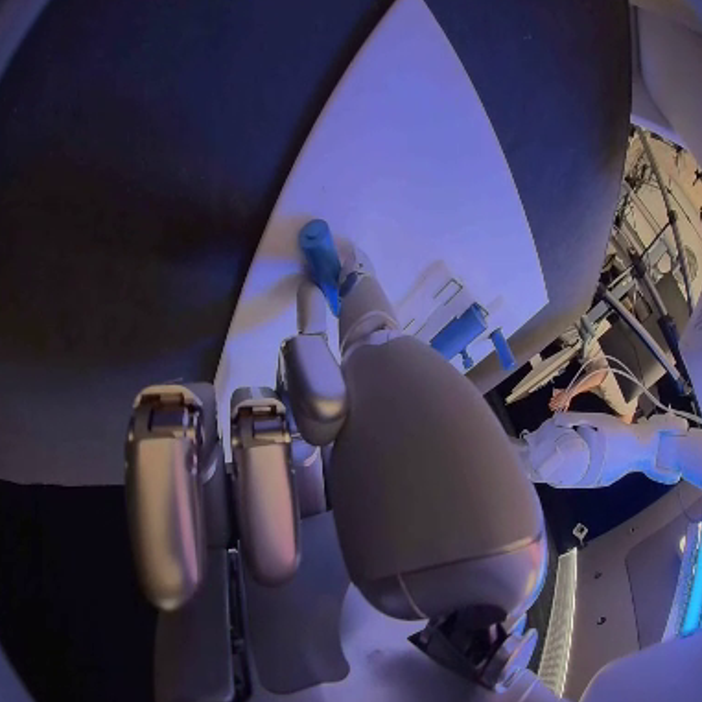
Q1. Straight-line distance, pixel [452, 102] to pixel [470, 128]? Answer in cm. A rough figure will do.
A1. 2 cm

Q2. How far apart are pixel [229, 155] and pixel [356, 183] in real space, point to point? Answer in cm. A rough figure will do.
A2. 5 cm

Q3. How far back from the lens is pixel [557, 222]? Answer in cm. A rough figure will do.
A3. 17 cm

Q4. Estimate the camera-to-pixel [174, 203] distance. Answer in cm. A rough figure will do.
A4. 8 cm

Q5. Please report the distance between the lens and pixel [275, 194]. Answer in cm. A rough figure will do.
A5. 10 cm

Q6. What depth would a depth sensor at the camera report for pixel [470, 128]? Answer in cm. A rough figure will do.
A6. 9 cm

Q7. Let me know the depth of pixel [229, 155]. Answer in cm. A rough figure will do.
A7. 8 cm

